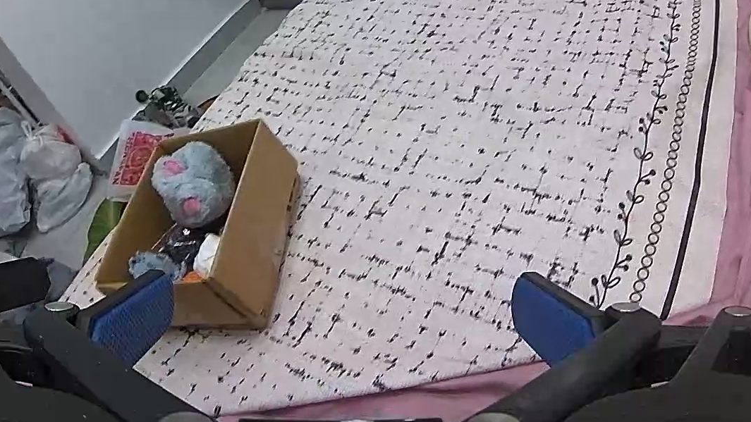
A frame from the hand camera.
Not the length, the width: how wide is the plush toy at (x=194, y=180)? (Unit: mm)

77 millimeters

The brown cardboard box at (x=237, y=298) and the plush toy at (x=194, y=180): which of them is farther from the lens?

The plush toy

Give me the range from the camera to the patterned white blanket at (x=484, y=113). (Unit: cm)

54.5 centimeters

